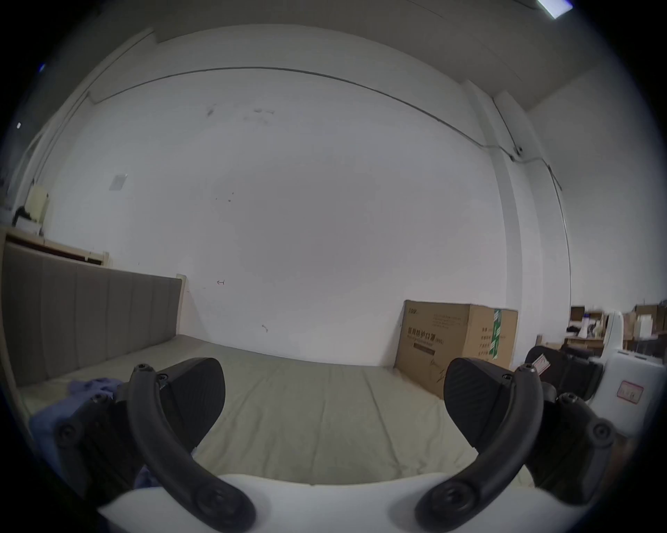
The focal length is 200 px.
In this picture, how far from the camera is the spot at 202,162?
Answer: around 115.9 centimeters
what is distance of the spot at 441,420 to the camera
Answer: around 54.6 centimeters
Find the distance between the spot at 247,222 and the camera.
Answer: around 119.4 centimeters
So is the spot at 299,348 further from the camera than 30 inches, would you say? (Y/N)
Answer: Y
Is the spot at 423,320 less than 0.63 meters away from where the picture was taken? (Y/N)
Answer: N
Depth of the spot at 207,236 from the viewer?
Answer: around 112.7 centimeters
